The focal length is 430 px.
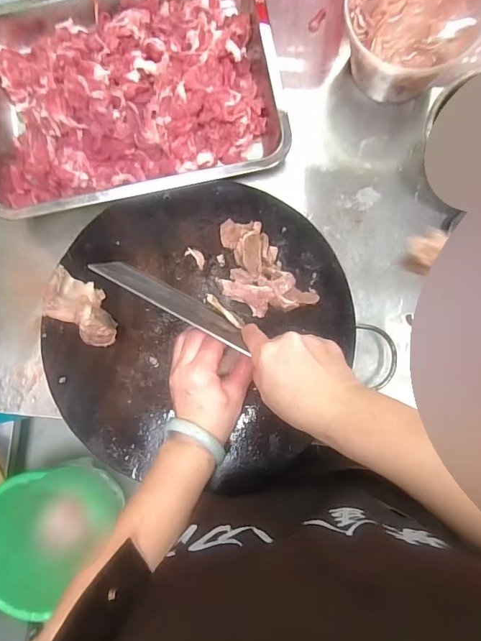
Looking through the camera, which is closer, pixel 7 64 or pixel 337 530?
pixel 337 530

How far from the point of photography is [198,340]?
41.2cm

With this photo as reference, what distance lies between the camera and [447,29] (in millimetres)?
463

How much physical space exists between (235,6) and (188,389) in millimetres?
452

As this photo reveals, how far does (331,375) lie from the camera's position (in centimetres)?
34.0

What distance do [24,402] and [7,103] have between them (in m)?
0.360

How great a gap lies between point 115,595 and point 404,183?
49.8cm

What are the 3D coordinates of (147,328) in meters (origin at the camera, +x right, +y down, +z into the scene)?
(-0.103, 0.009, 0.472)

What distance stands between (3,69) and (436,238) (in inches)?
20.63

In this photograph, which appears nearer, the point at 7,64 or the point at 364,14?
the point at 364,14

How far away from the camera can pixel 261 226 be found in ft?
1.580

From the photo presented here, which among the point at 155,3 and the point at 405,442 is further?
the point at 155,3

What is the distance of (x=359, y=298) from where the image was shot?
504 mm

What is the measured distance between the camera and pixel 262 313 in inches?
18.63

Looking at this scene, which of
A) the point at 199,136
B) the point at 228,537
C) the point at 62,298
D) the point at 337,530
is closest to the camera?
the point at 337,530

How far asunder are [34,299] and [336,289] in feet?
1.180

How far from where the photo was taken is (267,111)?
0.510 metres

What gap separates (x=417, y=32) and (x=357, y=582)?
19.95 inches

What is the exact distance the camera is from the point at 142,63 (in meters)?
0.481

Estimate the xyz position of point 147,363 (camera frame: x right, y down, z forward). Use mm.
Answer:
(-102, 48, 467)

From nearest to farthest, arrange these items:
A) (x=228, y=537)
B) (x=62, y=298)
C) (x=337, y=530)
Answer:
(x=337, y=530), (x=228, y=537), (x=62, y=298)

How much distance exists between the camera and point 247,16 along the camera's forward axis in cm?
51.2

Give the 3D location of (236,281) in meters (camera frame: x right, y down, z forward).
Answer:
(-0.005, -0.042, 0.477)
